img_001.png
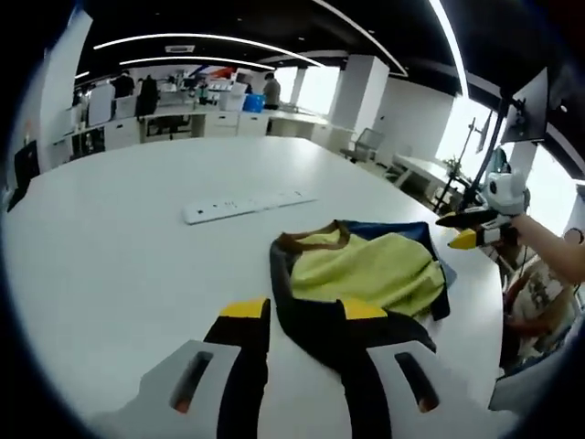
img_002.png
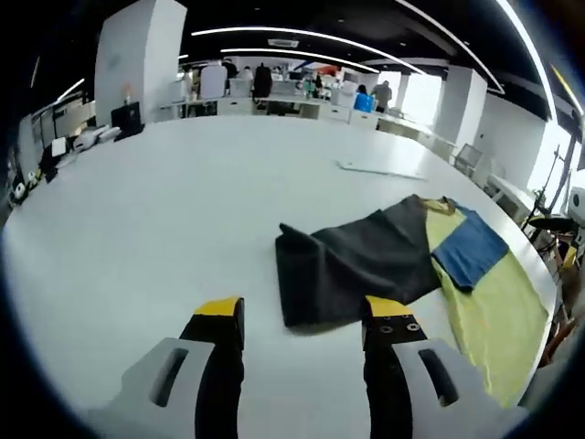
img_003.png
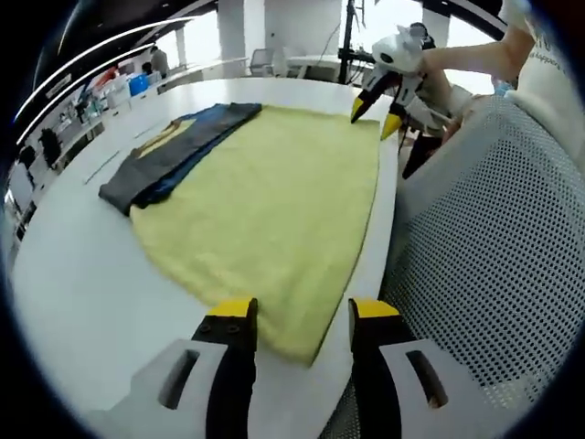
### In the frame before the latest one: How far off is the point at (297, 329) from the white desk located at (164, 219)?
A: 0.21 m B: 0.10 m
A

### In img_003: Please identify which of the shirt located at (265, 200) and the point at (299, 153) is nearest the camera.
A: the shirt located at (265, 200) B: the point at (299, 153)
A

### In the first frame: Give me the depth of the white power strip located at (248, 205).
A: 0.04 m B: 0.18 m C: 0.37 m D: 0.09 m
C

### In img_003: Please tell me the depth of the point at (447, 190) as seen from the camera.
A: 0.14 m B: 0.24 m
A

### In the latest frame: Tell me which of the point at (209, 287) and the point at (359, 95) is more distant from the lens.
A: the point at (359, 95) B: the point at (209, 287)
A

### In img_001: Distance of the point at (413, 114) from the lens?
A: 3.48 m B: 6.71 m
A

